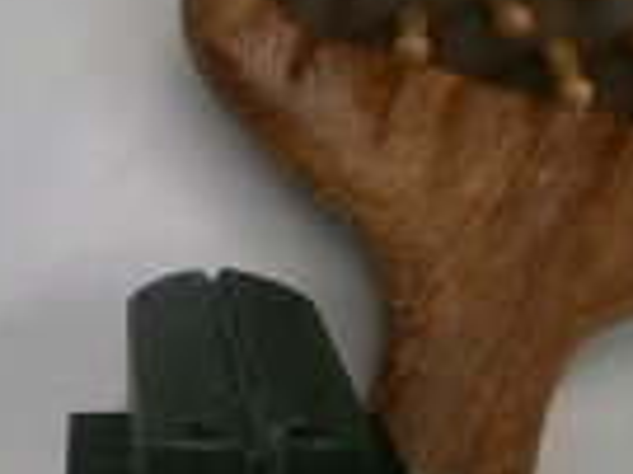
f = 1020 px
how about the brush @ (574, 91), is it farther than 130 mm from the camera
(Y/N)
N.
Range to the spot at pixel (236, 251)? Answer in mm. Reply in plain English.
Looks like 120 mm.
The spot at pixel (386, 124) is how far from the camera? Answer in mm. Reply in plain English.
The depth is 100 mm.
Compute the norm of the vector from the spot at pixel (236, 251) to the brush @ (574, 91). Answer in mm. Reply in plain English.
About 41 mm.
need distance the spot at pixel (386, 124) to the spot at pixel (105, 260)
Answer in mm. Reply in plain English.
approx 37 mm
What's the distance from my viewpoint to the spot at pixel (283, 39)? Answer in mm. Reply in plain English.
About 101 mm.
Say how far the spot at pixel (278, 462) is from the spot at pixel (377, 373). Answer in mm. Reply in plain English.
Just about 25 mm.
